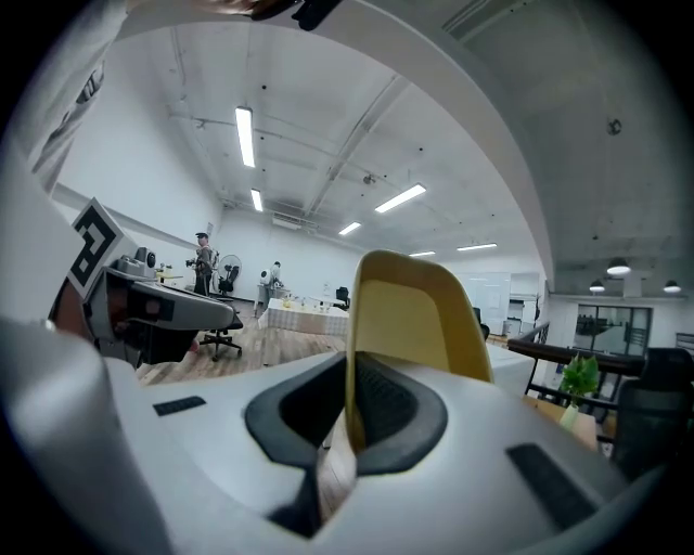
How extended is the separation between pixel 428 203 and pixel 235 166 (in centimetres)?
471.8

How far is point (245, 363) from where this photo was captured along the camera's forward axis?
1.649 meters

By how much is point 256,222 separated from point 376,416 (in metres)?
6.154

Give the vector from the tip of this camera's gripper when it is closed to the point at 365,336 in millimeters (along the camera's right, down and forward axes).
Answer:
(20, 6, 37)

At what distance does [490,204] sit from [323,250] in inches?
201.85

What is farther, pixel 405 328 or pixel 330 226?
pixel 330 226

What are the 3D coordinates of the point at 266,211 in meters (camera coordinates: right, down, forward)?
(-2.743, -1.945, 4.700)

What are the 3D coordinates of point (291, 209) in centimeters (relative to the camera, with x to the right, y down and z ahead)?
(-195.1, -202.1, 487.3)

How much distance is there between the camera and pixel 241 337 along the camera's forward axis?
2329 millimetres

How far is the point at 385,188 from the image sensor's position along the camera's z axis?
3.511 meters

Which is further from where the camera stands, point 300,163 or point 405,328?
point 300,163

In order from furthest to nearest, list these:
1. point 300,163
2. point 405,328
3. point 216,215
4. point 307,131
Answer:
point 216,215
point 300,163
point 307,131
point 405,328

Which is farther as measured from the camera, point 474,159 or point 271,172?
point 271,172

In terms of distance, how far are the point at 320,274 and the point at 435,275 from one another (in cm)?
559.1

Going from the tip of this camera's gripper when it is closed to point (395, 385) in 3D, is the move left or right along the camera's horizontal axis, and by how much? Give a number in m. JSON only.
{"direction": "right", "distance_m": 0.028}

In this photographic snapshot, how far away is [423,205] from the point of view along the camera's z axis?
3775 millimetres

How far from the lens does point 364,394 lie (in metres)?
0.089

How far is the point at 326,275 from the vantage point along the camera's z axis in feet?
18.703

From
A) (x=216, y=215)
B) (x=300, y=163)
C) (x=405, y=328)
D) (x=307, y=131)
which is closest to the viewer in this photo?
(x=405, y=328)

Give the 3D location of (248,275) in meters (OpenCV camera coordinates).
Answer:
(-3.359, 0.108, 4.804)

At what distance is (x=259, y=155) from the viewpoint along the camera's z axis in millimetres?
2646

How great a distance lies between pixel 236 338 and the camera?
2235 mm

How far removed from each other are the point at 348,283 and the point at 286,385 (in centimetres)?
591.1

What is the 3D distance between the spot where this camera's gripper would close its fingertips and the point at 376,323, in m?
0.056

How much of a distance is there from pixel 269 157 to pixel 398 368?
398.1 centimetres

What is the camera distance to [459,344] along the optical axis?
0.144 m

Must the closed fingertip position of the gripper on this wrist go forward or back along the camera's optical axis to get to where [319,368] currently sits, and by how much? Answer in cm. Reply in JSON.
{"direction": "back", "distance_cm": 2.3}
